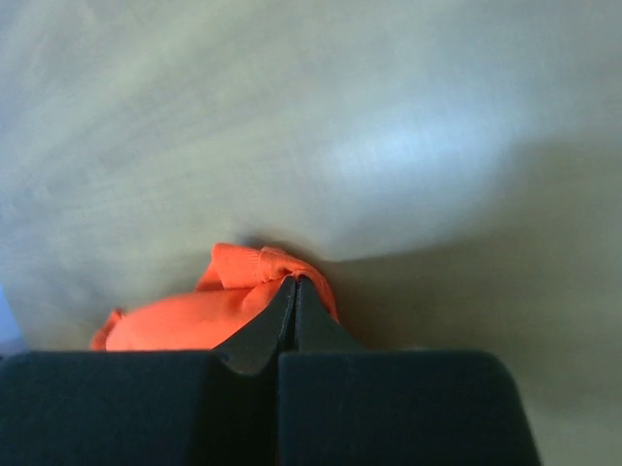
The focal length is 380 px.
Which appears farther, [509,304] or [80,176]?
[80,176]

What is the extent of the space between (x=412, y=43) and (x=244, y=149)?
7.7 centimetres

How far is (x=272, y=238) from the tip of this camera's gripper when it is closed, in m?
0.023

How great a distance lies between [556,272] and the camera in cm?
9.7

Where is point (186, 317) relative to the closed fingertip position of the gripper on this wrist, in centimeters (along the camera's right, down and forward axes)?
(-4.7, 1.5, 1.0)

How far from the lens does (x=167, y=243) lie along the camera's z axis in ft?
0.700

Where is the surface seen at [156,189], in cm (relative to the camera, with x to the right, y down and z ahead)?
(-8.3, -2.4, 20.3)

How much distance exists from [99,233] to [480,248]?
0.256 m

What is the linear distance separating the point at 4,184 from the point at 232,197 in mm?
352

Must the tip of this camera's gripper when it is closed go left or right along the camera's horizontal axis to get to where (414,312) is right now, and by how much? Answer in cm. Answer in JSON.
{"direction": "right", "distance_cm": 4.0}

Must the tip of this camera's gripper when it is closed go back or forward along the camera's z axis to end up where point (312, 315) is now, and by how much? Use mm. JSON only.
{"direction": "back", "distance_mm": 45}

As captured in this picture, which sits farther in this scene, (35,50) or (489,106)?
(35,50)

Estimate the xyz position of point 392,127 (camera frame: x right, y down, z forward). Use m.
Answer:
(0.023, -0.032, 0.112)

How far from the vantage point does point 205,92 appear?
156mm

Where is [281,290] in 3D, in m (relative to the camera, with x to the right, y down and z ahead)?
(-0.011, 0.019, 0.128)

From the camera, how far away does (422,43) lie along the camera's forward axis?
100 millimetres

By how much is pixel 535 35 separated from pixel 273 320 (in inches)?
3.61

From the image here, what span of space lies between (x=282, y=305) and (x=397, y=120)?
6.4 centimetres

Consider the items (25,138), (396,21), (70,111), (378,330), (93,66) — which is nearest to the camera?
(396,21)

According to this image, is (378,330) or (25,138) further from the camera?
(25,138)

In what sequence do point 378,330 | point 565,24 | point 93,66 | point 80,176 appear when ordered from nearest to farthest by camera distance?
point 565,24
point 378,330
point 93,66
point 80,176

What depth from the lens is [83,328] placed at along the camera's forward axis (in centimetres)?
36.3

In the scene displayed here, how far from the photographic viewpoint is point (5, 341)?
0.580 m

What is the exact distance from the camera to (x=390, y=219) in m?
0.122

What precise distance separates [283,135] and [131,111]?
10.4 cm

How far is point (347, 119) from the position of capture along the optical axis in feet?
0.395

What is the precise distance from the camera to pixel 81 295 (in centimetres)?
33.7
